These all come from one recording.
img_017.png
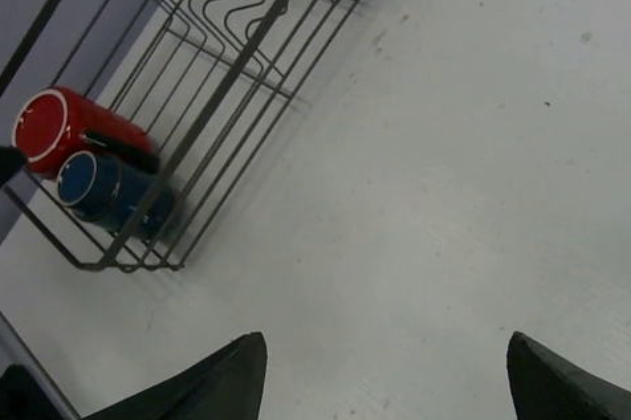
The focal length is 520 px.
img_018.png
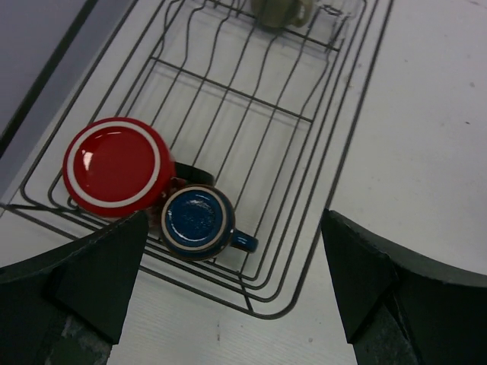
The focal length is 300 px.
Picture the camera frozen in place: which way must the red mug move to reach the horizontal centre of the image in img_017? right
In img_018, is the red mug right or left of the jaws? left
